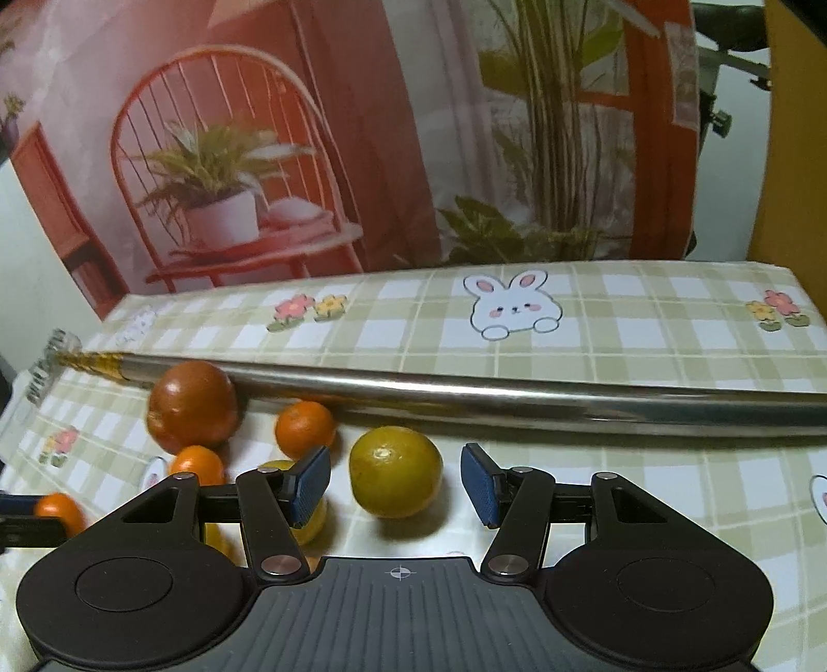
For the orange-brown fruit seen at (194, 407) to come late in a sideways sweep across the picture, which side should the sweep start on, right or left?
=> Right
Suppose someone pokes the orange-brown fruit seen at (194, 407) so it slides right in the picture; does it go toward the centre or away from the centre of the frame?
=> Toward the centre
